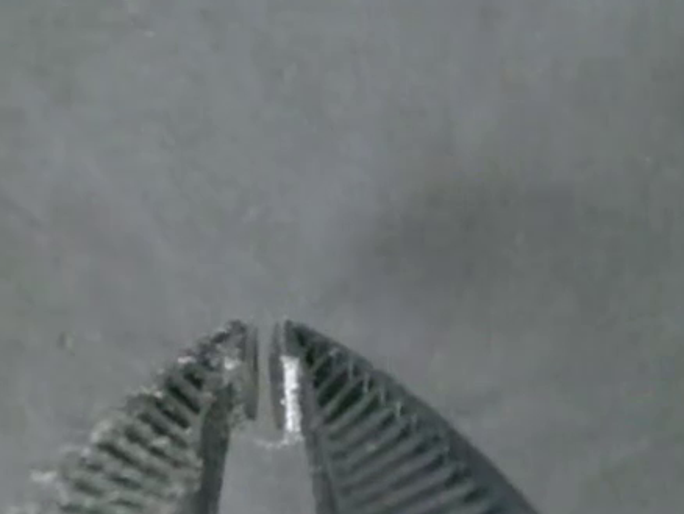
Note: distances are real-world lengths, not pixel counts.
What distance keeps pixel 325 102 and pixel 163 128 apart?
1.33 inches

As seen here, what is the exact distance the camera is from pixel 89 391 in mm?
159

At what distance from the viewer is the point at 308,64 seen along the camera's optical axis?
0.144 meters

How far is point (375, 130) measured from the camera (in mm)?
149

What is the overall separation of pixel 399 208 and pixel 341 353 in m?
0.048

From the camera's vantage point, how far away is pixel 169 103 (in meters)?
0.143

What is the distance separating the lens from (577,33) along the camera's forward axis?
0.147m

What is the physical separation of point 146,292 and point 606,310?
106 mm

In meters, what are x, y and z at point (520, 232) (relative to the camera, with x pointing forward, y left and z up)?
(0.158, -0.040, 0.006)

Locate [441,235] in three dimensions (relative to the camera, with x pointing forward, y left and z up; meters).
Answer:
(0.157, -0.022, 0.005)

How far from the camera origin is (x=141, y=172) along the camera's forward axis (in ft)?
0.480

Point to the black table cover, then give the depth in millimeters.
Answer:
[528, 69], 148 millimeters

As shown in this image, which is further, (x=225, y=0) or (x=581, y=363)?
(x=581, y=363)

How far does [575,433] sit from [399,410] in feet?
0.295

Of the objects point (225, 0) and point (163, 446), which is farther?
point (225, 0)

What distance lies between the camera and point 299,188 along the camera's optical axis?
0.151 metres

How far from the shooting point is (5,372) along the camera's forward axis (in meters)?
0.156

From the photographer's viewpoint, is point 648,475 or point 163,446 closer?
point 163,446
